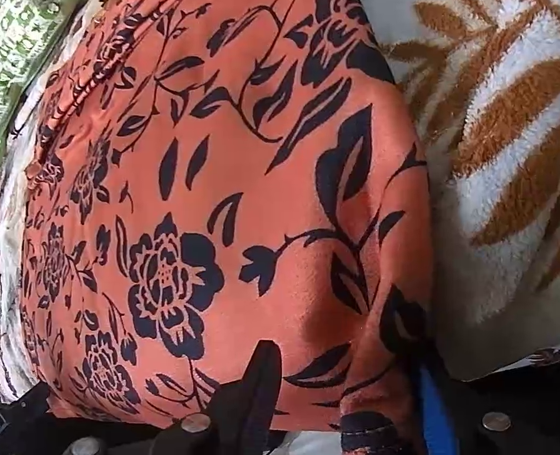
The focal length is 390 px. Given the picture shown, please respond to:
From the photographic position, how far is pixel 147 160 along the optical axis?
0.21 metres

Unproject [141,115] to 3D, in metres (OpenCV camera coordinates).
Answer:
(-0.089, -0.070, 0.225)

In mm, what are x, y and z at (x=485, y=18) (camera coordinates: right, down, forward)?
(66, -73, 103)

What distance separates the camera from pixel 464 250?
98 millimetres

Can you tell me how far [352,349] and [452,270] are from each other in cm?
4.2

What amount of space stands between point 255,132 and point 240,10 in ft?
0.31

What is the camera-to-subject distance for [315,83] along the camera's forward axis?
0.13 m

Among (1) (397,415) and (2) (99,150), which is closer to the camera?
(1) (397,415)

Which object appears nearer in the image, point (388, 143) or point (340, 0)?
point (388, 143)

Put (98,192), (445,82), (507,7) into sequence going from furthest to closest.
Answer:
(98,192), (445,82), (507,7)

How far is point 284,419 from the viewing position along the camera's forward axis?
0.15 metres

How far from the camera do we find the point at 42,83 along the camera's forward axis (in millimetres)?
567

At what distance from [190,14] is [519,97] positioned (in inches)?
8.48

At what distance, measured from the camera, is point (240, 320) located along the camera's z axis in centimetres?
14.8

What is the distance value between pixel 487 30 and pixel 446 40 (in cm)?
1.5

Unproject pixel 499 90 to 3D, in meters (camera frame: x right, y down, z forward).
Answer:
(0.056, -0.037, 0.085)

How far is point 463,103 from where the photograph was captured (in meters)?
0.11

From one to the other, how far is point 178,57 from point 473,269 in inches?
8.08

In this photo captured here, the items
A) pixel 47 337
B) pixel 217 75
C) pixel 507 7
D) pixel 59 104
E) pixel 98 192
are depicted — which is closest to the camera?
pixel 507 7

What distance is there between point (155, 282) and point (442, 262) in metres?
0.14

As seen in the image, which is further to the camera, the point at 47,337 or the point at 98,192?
the point at 47,337

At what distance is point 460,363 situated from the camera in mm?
112

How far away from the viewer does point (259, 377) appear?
0.318 ft
